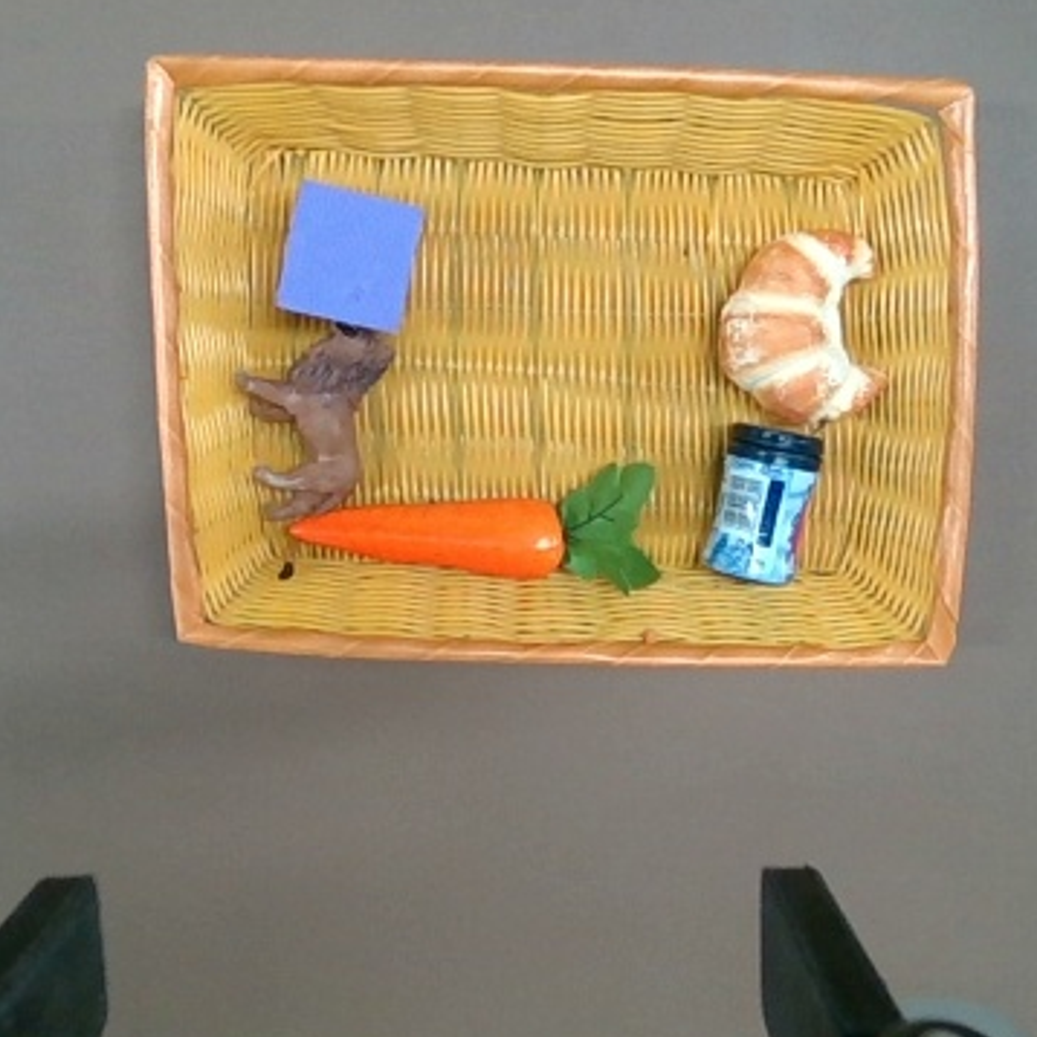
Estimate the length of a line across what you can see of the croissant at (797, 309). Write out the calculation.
True size ≈ 9.5 cm
Edge pixels: (790, 236), (808, 423)
Size in the image = √((808 - 790)² + (423 - 236)²) = 188 px
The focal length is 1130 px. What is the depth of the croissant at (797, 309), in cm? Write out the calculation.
Distance = focal length × true size / size in the image = 1130 × 9.5 / 188 = 57.1 cm
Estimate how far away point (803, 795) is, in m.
0.637
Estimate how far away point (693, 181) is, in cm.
58.9
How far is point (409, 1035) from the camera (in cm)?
65.0
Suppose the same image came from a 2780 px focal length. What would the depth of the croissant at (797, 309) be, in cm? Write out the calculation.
Distance = focal length × true size / size in the image = 2780 × 9.5 / 188 = 140.5 cm
